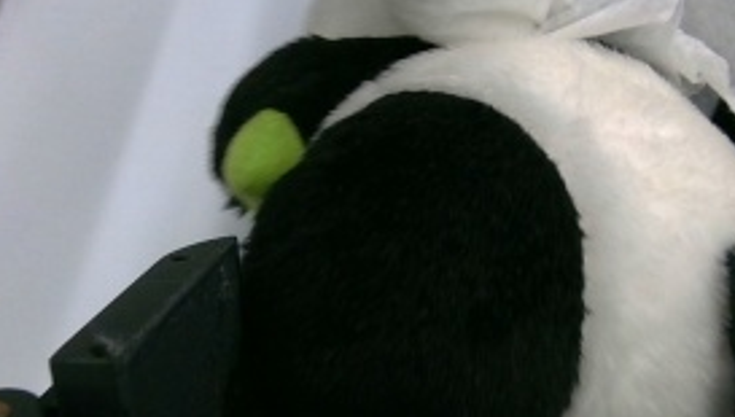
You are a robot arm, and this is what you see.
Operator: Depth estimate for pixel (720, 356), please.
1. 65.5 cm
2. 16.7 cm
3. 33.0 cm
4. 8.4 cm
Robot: 4.
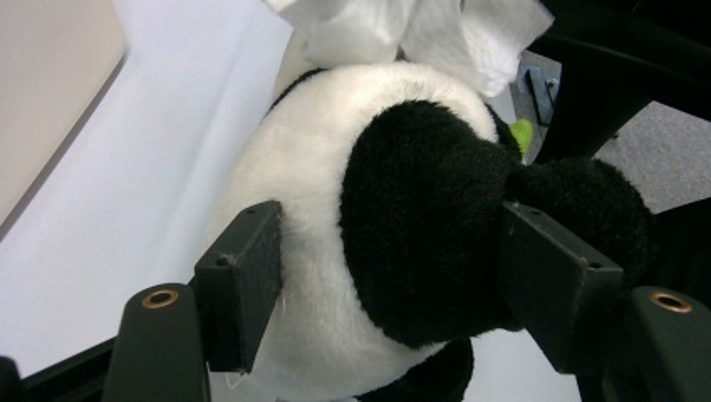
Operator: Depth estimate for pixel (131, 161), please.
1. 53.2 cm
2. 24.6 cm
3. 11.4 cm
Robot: 2.
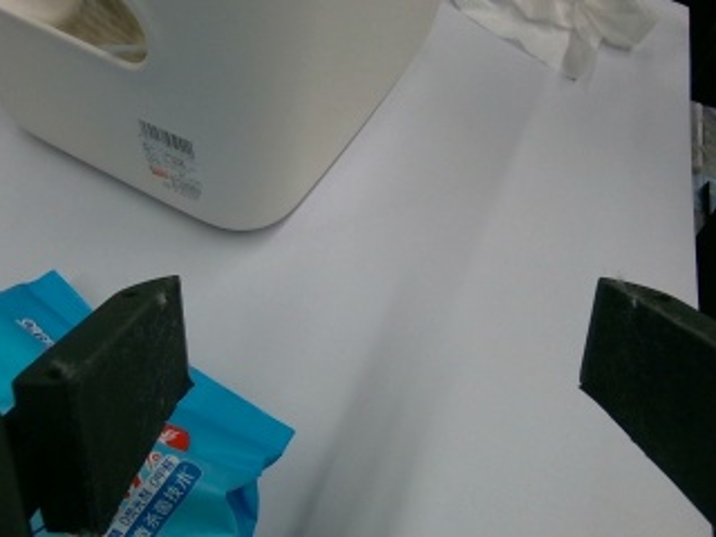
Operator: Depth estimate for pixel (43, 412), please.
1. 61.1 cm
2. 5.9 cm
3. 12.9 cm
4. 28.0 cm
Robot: 2.
